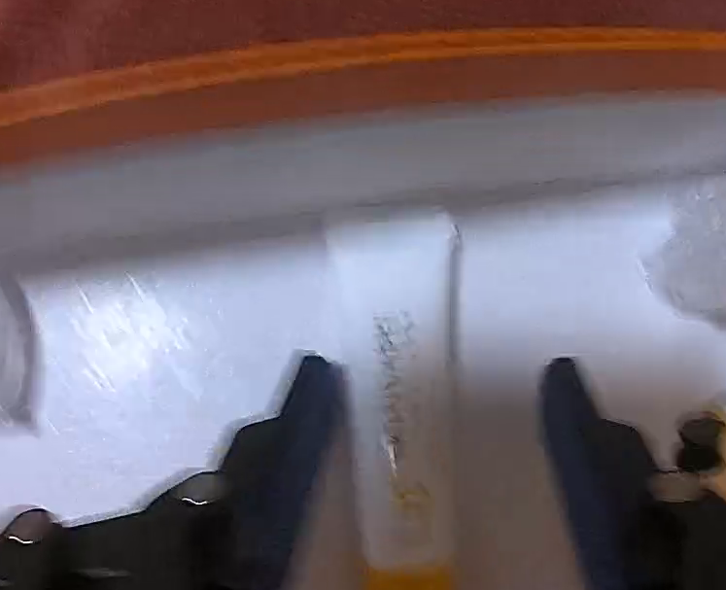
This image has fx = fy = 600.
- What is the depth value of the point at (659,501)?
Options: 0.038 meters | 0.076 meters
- 0.076 meters
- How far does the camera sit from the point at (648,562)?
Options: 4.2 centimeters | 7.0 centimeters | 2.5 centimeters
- 7.0 centimeters
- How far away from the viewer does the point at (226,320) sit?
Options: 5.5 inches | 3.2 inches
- 5.5 inches
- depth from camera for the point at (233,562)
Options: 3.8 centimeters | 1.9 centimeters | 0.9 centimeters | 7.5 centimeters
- 7.5 centimeters
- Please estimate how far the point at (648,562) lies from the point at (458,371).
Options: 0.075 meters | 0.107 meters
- 0.075 meters
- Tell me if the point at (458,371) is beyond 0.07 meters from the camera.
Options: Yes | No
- Yes
